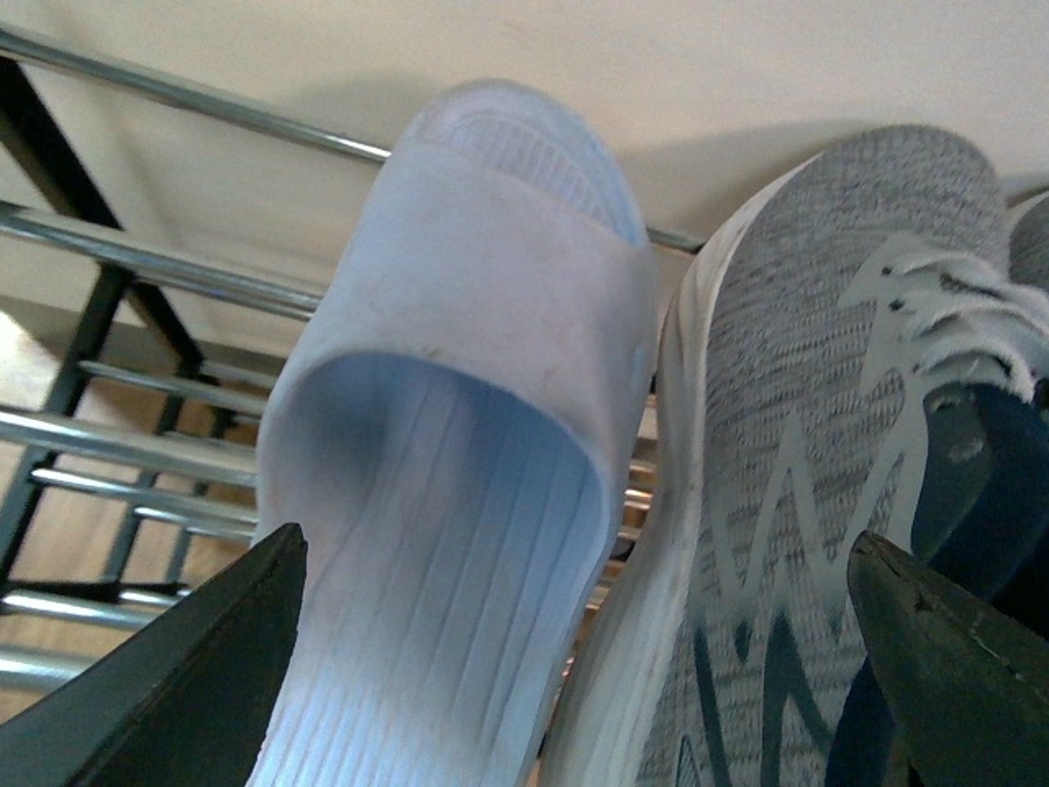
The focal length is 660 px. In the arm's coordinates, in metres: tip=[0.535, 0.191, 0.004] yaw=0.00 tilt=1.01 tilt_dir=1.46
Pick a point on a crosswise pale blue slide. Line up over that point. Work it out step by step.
Crosswise pale blue slide: pixel (449, 425)
Going straight down, the gripper lands at: (514, 611)
Gap right in the image ≈ -0.018 m
Gap up in the image ≈ 0.041 m
Image right, in the arm's axes = (cos(yaw), sin(yaw)) = (cos(0.00), sin(0.00)) = (1.000, 0.000)
Image up, in the arm's axes = (-sin(yaw), cos(yaw)) = (0.000, 1.000)
Move = gap right * image right + gap up * image up = -0.018 * (1.000, 0.000) + 0.041 * (0.000, 1.000) = (-0.018, 0.041) m
Goal = tip + move = (0.535, 0.191) + (-0.018, 0.041) = (0.517, 0.232) m
Distance to move = sqrt((-0.018)^2 + 0.041^2) = 0.045 m
Lined up before the move (within 0.02 m)? 0.045 >= 0.02, so no
